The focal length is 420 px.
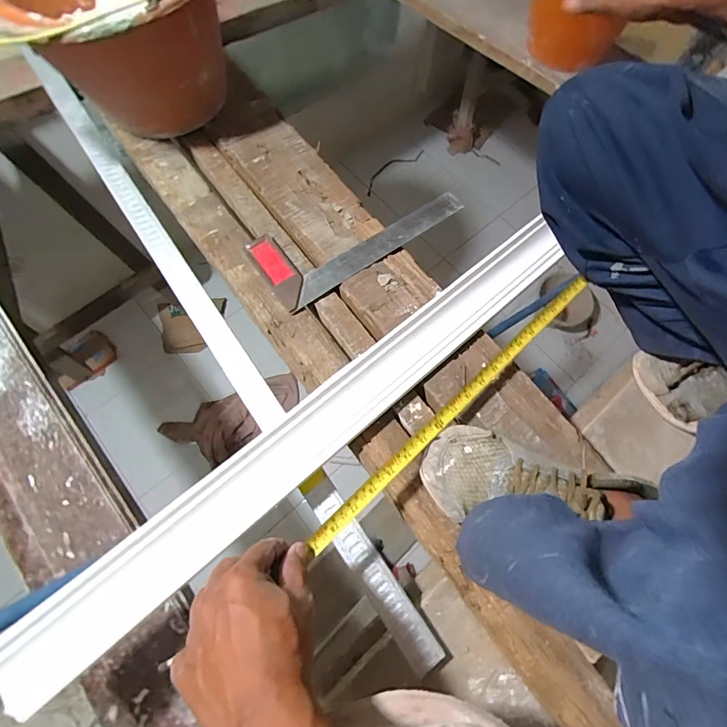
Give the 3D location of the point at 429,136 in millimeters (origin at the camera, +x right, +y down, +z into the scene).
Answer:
(337, -1156, 1987)

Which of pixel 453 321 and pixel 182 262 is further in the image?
pixel 182 262

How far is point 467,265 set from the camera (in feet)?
6.154

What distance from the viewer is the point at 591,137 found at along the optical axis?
418 mm

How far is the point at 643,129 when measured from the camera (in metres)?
0.384

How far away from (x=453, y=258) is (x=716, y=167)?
163.9cm

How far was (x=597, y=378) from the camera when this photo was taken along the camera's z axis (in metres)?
1.751

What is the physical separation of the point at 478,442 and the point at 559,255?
12.18 inches

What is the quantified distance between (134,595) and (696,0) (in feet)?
2.603

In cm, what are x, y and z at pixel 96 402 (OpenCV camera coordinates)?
(-101.3, 13.3, 165.6)

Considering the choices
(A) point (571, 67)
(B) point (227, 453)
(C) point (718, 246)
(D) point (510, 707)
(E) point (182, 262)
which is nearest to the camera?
(C) point (718, 246)

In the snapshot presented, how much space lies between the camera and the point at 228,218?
584mm

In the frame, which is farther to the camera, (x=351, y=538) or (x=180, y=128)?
(x=180, y=128)

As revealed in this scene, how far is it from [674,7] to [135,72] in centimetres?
61.4

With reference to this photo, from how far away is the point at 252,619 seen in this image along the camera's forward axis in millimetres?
300

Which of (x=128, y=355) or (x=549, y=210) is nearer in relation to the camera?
(x=549, y=210)

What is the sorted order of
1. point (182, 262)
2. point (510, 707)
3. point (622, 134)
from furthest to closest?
point (182, 262)
point (510, 707)
point (622, 134)

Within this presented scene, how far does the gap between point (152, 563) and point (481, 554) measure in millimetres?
328

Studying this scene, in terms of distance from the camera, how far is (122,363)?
1807mm

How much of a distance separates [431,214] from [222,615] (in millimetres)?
515

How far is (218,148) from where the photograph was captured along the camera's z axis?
0.617m

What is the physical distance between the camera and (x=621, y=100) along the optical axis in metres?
0.393

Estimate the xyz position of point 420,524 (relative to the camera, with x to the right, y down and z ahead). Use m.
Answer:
(0.065, 0.172, 0.471)
